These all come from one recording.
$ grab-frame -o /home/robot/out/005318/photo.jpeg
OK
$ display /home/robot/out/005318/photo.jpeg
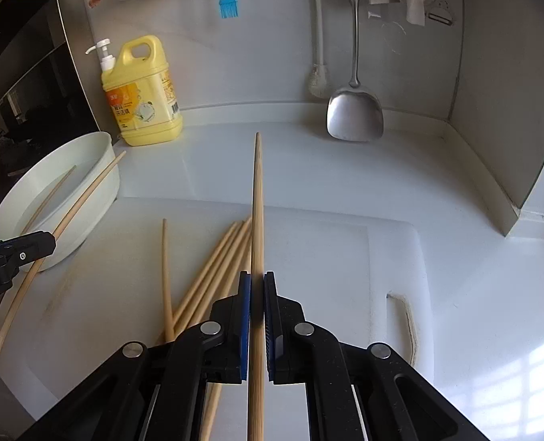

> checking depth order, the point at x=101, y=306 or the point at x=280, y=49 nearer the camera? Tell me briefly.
Should be the point at x=101, y=306.
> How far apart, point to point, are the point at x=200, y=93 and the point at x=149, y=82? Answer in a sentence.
My estimate is 120 millimeters.
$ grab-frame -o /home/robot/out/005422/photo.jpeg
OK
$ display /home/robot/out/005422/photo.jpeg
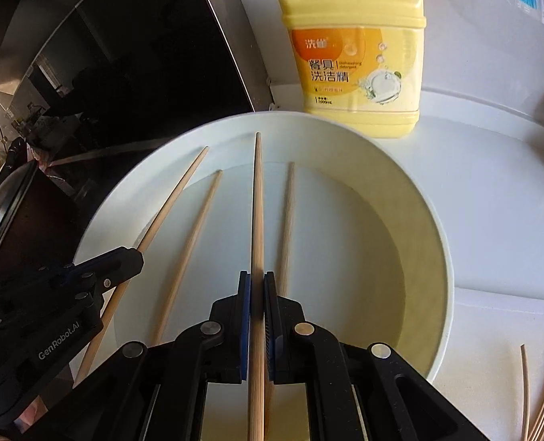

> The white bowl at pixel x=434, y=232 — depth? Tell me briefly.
Roughly 117 millimeters from the viewpoint.
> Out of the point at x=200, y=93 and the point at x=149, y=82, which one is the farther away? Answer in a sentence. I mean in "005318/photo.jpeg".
It would be the point at x=200, y=93.
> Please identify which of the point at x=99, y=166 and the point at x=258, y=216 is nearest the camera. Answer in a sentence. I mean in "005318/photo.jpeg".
That would be the point at x=258, y=216.
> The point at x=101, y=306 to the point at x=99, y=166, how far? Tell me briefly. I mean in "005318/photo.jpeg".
About 179 millimeters apart.
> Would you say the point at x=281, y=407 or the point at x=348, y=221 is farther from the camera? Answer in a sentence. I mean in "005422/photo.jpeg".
The point at x=348, y=221 is further.
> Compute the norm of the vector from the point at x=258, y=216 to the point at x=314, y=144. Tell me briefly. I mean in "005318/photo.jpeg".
About 268 millimeters, straight-line.
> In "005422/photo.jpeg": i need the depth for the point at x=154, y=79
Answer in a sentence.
The point at x=154, y=79 sits about 266 millimeters away.
